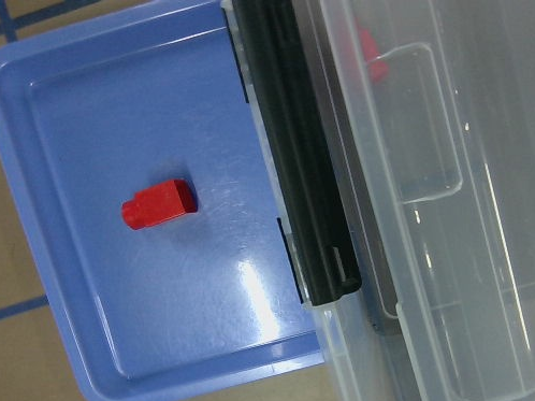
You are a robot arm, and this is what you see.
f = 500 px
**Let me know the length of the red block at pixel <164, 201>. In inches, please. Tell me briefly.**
Estimated 2.4 inches.

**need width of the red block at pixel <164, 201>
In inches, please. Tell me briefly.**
I'd put it at 1.2 inches.

